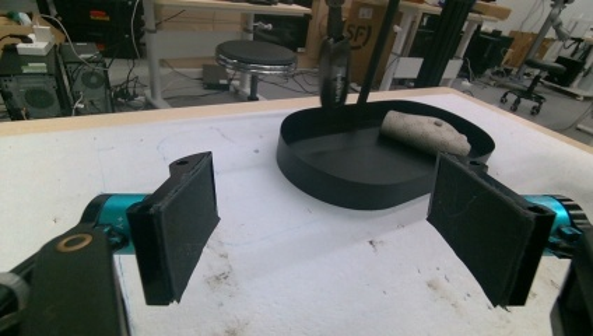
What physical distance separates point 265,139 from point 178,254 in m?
0.285

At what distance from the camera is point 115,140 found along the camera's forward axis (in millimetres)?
301

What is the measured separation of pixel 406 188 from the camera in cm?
27.6

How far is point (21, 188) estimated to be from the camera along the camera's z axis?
0.228 metres

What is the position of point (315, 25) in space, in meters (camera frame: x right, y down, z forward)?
(0.190, -1.326, 2.835)

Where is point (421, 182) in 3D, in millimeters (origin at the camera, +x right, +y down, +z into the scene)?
(120, 15, 288)

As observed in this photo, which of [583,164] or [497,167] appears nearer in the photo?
[497,167]

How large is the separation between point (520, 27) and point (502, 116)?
4197 millimetres

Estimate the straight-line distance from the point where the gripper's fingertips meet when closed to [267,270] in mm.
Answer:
111

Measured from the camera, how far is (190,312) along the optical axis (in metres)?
0.168

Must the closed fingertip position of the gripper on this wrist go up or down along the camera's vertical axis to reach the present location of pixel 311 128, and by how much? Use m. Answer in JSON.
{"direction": "up", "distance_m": 0.055}

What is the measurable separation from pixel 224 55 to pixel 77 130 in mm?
864

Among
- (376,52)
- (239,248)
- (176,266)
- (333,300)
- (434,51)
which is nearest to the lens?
(176,266)

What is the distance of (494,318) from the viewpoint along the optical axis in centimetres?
19.7

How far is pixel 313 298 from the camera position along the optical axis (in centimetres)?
18.8

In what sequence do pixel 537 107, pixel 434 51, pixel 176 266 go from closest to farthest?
pixel 176 266
pixel 434 51
pixel 537 107

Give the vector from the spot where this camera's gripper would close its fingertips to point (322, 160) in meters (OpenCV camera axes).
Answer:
(0.019, -0.014, 0.221)

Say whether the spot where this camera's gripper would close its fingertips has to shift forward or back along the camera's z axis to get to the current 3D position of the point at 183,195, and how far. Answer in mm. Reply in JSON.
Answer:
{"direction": "back", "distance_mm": 34}

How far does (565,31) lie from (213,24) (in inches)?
155.59

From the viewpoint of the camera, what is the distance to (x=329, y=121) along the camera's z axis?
0.394m

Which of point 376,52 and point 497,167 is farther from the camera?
point 497,167

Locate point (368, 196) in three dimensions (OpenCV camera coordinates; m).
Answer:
(0.063, 0.026, 0.262)

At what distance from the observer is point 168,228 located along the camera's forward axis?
7.0 centimetres

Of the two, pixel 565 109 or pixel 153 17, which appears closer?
pixel 153 17

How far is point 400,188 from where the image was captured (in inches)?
10.63

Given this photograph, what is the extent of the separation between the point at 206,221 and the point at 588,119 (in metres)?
4.382

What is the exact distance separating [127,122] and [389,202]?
29.0cm
